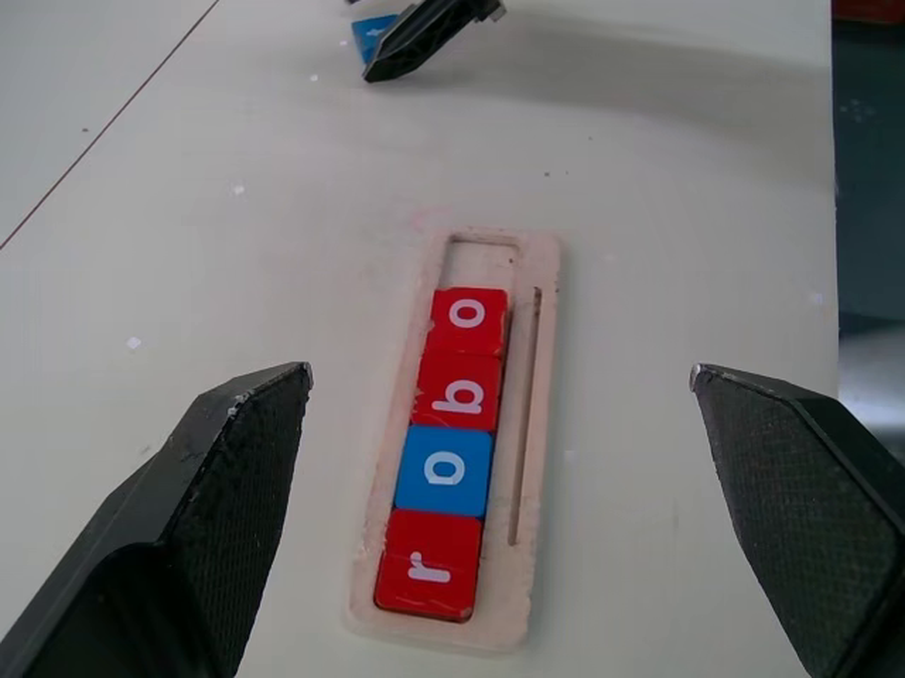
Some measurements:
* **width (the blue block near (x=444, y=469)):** 3.1 centimetres
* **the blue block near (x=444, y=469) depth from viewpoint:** 19.6 centimetres
